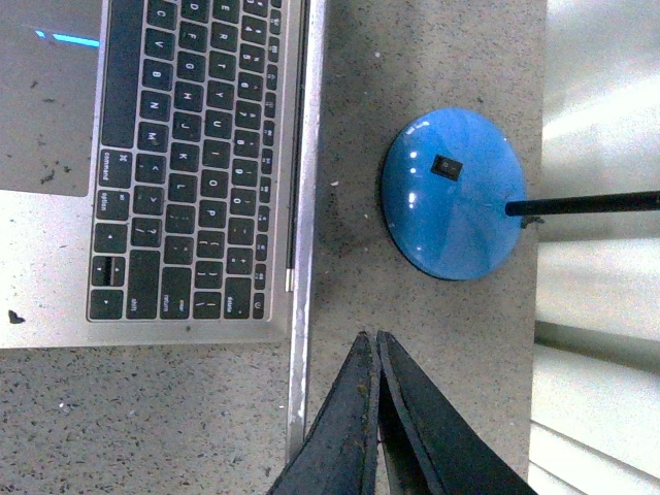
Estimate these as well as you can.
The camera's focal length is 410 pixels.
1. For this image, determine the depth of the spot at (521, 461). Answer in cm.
36.7
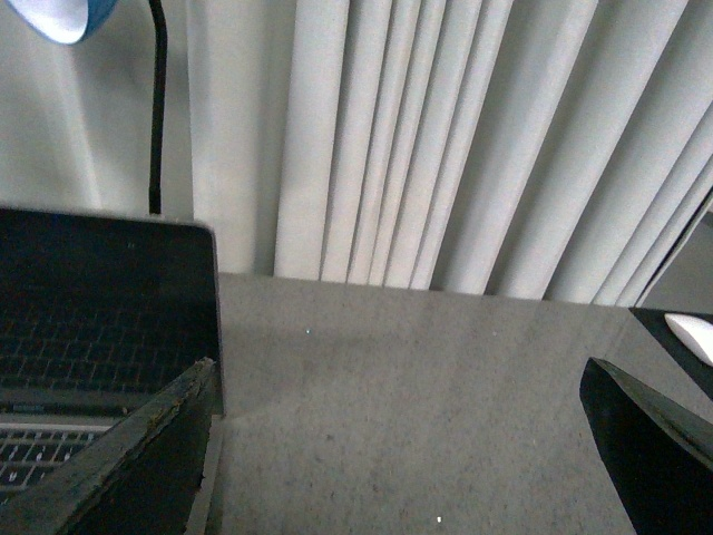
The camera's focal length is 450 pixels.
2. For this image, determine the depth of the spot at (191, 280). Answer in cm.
27.3
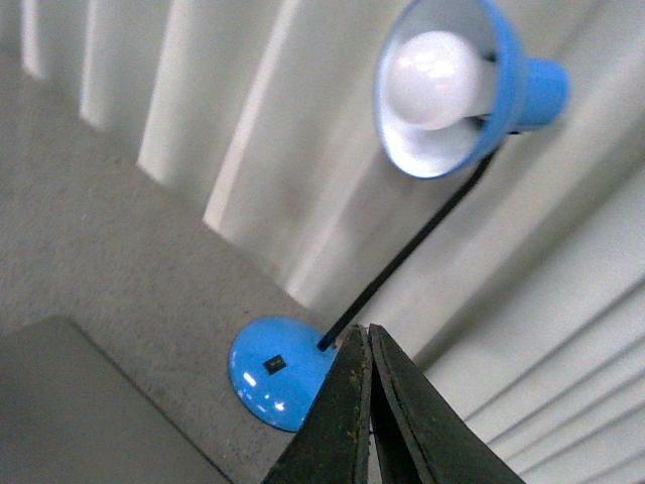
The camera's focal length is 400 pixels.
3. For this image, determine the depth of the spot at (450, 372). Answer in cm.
47.6
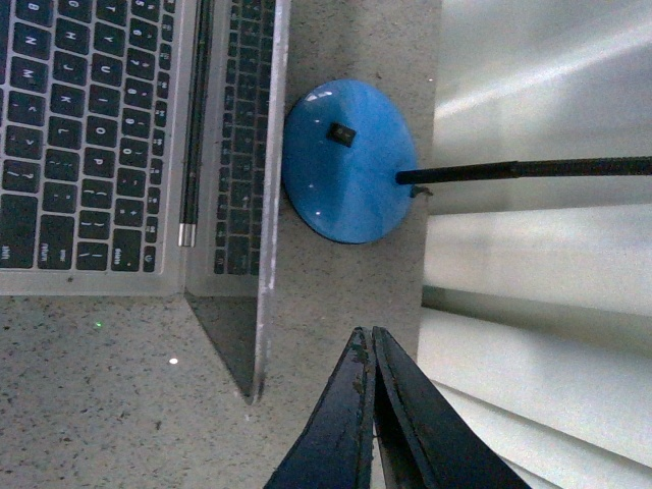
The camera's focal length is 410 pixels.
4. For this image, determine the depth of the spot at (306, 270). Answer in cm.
33.5
